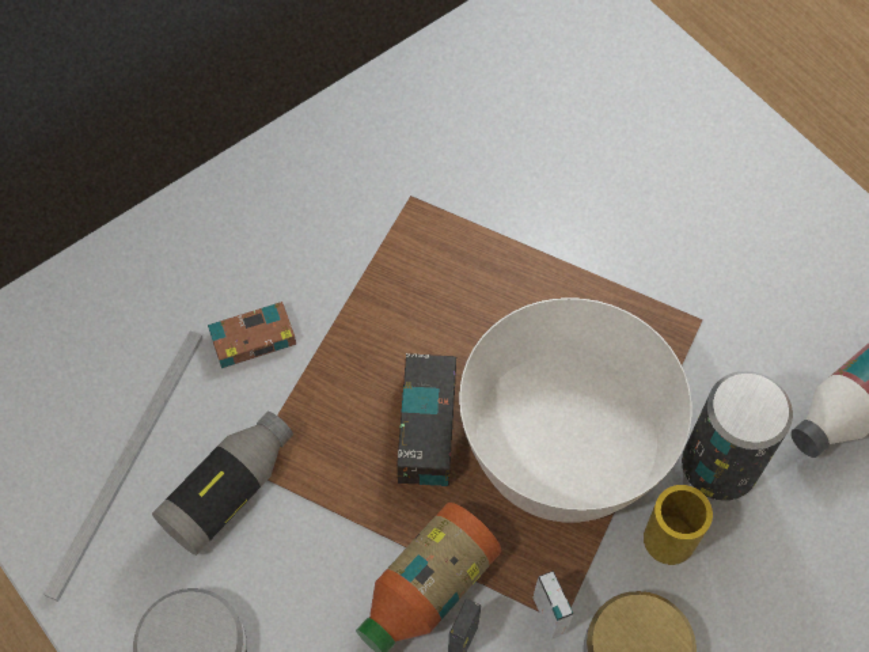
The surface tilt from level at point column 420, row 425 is 0 deg.
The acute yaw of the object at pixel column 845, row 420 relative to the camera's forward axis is 49 deg.
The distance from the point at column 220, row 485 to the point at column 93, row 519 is 12.0 centimetres.
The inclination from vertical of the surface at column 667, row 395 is 13 deg.
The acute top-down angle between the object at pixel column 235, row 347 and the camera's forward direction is 69 deg.
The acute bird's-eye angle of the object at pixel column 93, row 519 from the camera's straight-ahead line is 21 deg.
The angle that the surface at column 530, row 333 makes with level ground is 77 deg.
